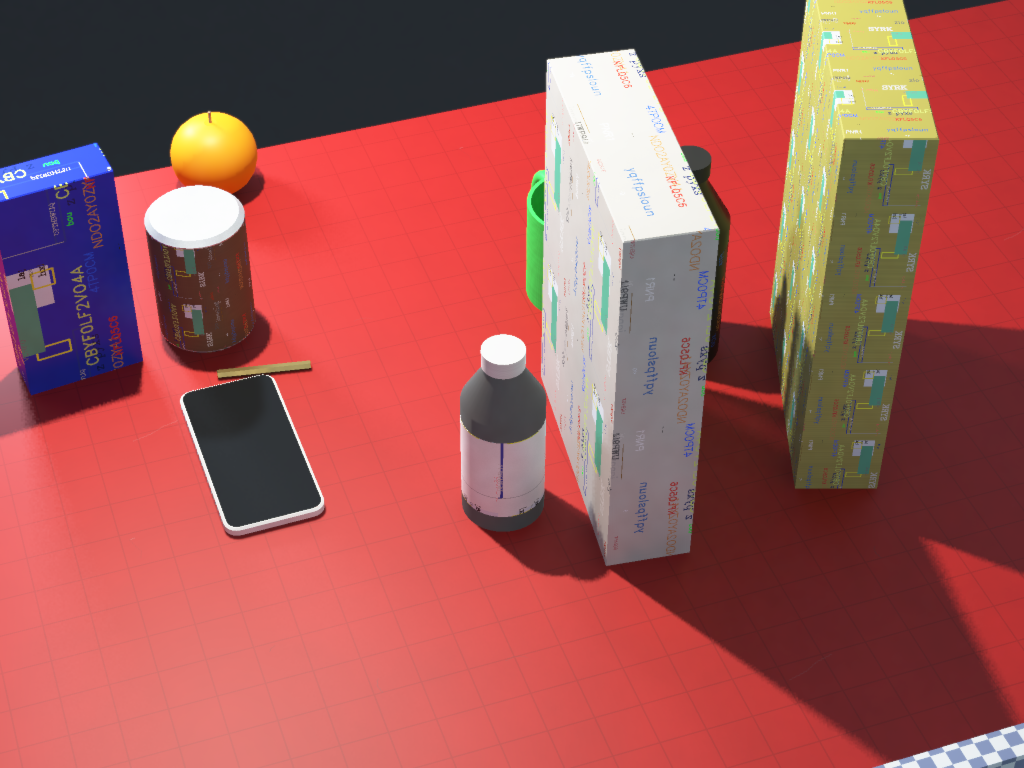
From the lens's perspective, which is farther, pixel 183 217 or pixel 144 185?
pixel 144 185

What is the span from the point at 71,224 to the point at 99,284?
6.1 centimetres

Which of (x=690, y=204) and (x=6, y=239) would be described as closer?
(x=690, y=204)

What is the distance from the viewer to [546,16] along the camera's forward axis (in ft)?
10.762

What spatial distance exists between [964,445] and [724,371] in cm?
18.7

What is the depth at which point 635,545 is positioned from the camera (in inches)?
55.40

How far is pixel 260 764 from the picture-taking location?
4.238 feet

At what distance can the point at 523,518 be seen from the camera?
1.435 m

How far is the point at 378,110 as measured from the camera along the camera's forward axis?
309.0 cm

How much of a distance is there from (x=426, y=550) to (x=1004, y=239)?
577mm

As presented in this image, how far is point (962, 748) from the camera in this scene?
1.175m

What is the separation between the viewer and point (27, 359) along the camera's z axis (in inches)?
59.65

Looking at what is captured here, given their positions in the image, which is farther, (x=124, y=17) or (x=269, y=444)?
(x=124, y=17)

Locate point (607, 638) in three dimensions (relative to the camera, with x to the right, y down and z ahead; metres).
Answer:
(0.064, 0.169, 1.368)

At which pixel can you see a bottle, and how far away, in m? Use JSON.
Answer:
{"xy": [503, 439], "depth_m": 1.378}

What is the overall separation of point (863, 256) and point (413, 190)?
0.512 m

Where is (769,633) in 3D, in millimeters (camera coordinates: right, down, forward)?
(172, 167, 1372)

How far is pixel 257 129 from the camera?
305.3 cm
